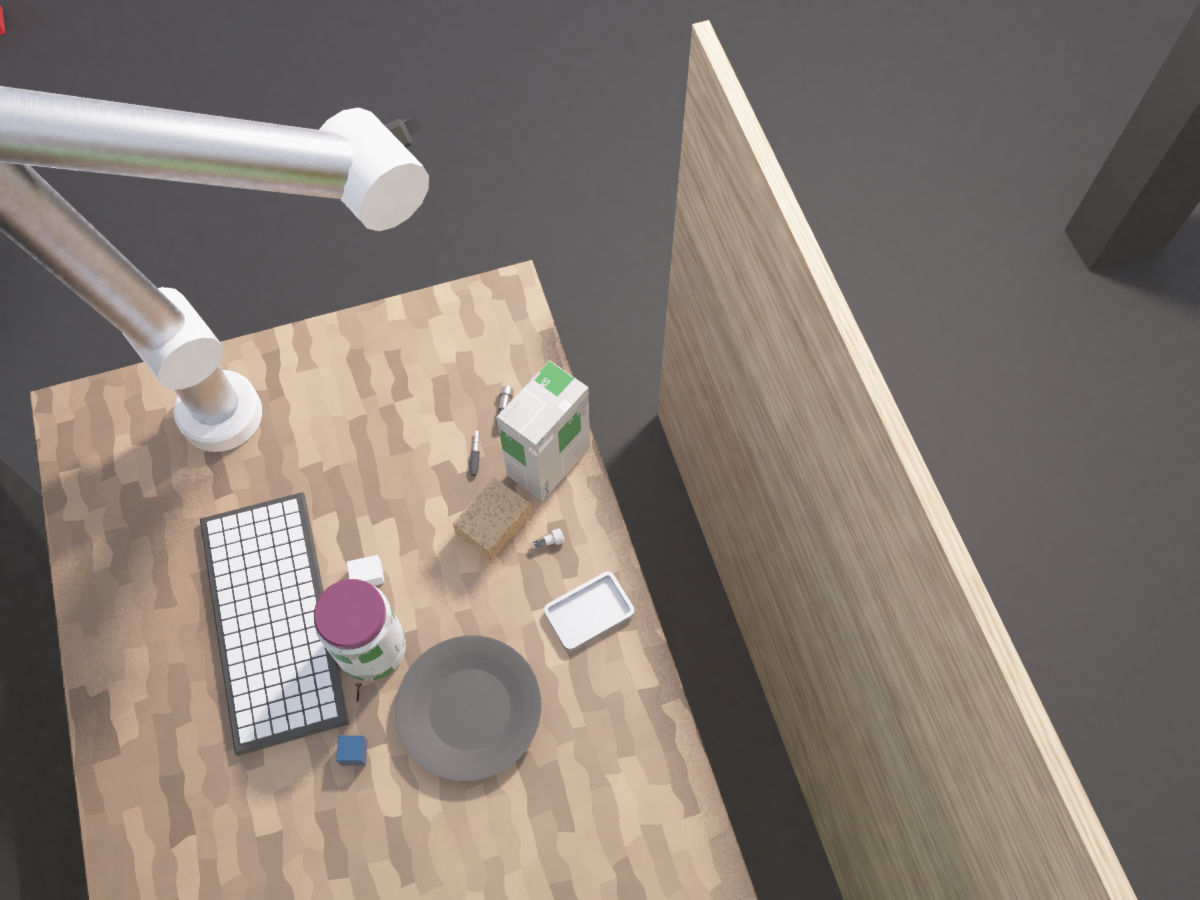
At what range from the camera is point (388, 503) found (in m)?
1.452

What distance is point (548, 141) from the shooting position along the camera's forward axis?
2.488 metres

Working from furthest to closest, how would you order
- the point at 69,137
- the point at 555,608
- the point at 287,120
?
the point at 287,120 → the point at 555,608 → the point at 69,137

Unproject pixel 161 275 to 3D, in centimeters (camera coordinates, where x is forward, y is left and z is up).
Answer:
(233.9, 89.2, 35.5)

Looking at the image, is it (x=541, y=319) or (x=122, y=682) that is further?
(x=541, y=319)

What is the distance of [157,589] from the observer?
140.3cm

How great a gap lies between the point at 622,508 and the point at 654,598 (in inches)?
7.14

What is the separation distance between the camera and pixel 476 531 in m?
1.397

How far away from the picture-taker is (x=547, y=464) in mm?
1382

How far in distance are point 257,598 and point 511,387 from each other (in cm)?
41.3

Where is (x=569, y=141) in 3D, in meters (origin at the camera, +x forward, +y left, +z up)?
(2.487, 0.066, 0.667)

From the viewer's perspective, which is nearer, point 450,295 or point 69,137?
point 69,137

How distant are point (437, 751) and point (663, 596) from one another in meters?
0.793

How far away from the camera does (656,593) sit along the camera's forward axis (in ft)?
6.692

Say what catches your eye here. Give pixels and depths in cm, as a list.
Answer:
- plug [475,456]: 146.8 cm
- cube [352,750]: 129.0 cm

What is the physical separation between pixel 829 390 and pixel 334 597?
58.0 centimetres

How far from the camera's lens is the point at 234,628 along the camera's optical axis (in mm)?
1364

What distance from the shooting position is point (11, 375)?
223.8 cm
